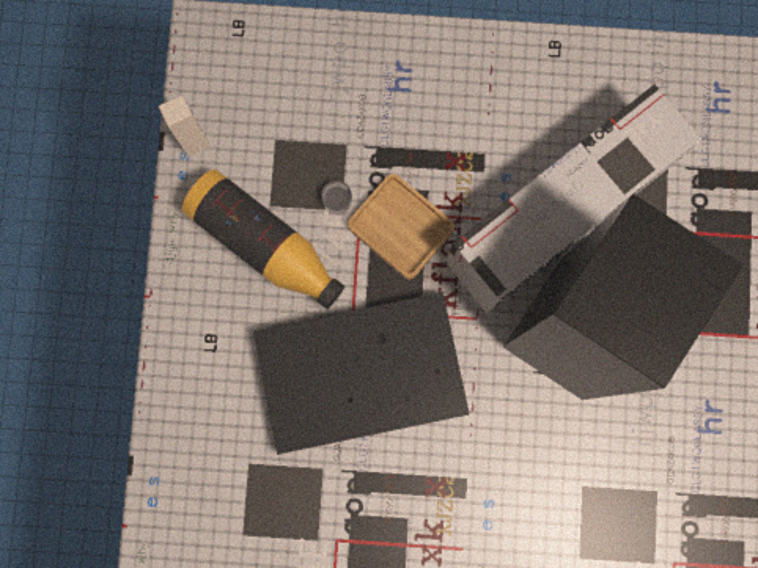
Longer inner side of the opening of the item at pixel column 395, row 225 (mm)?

82 mm

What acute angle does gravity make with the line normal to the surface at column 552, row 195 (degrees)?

0°

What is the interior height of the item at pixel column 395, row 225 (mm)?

11 mm

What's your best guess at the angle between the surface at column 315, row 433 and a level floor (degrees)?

0°

